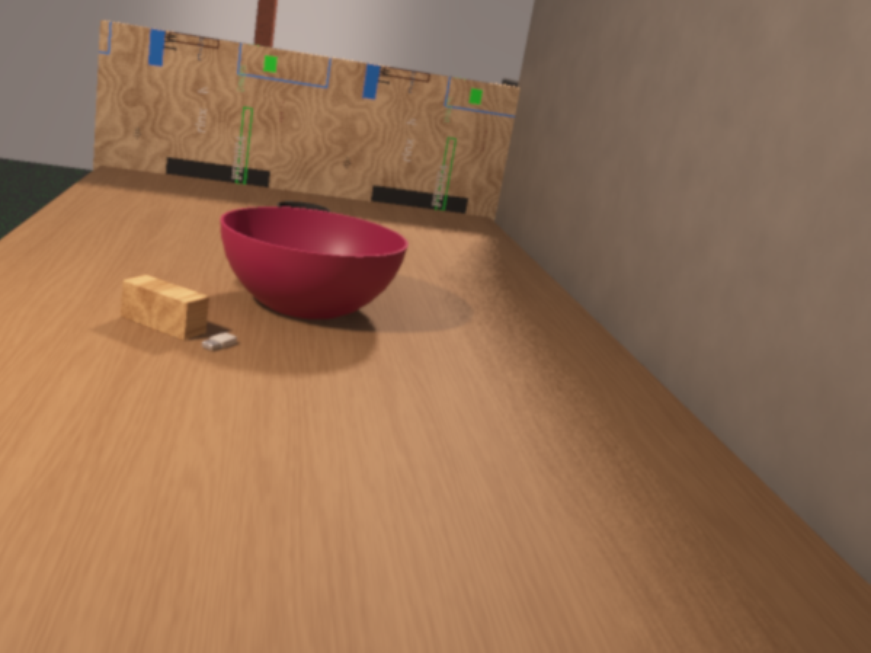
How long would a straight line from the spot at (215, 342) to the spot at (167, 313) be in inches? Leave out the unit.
2.1
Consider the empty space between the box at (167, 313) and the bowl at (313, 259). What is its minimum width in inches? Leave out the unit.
2.4
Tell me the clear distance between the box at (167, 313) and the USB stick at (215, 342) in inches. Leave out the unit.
0.8
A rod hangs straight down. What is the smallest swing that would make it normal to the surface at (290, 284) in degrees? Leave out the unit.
65
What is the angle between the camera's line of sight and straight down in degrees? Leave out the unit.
72
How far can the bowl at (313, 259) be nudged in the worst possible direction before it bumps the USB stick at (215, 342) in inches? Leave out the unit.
2.8
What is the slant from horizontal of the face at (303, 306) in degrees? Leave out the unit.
46
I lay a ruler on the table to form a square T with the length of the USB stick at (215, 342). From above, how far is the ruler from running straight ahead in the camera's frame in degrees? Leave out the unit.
63
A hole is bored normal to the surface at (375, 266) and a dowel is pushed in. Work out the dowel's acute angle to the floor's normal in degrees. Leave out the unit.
81
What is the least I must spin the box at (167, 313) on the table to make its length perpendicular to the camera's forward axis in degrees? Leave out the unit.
26
